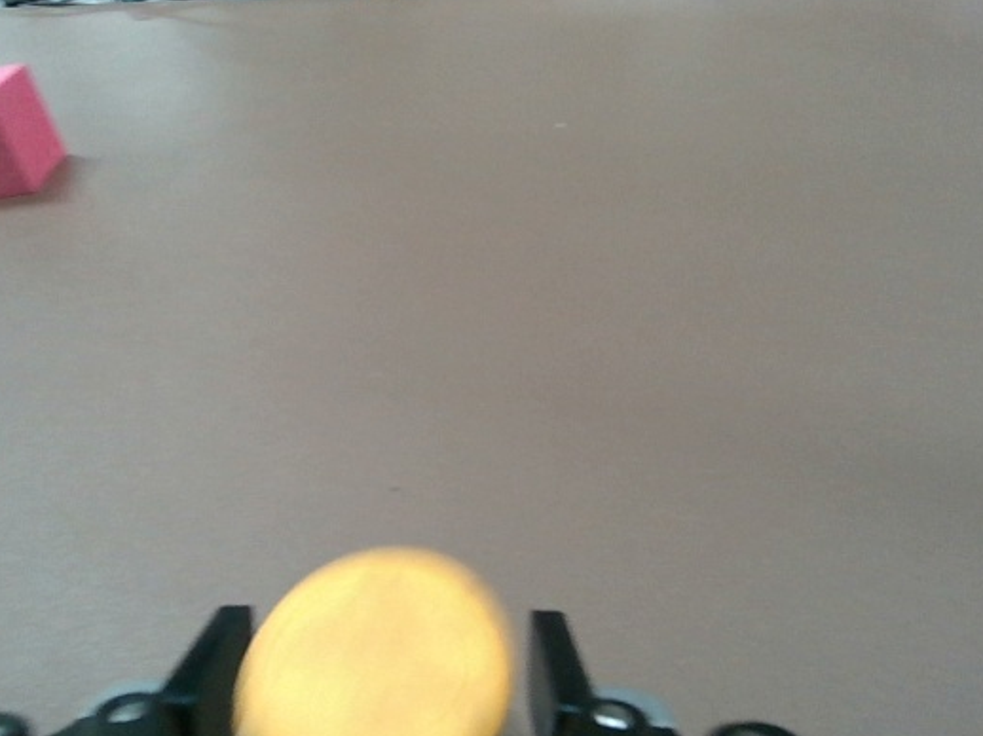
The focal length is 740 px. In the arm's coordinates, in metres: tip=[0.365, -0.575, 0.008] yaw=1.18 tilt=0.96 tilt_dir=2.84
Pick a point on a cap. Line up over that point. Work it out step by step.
Cap: at (374, 683)
Spot straight below the gripper: (390, 671)
Gap right in the image ≈ 0.006 m, ignoring height (the point only appears left of the landing spot because of the viewpoint)
Gap up in the image ≈ -0.025 m
Image right, in the arm's axes = (cos(yaw), sin(yaw)) = (cos(1.18), sin(1.18)) = (0.381, 0.925)
Image up, in the arm's axes = (-sin(yaw), cos(yaw)) = (-0.925, 0.381)
Move = gap right × image right + gap up × image up = 0.006 × (0.381, 0.925) + (-0.025) × (-0.925, 0.381) = (0.025, -0.004) m
New position = tip + move = (0.365, -0.575) + (0.025, -0.004) = (0.390, -0.579) m
Length of the move = √(0.025² + (-0.004)²) = 0.025 m
Already lined up (within 0.02 m)? 0.025 ≥ 0.02, so no
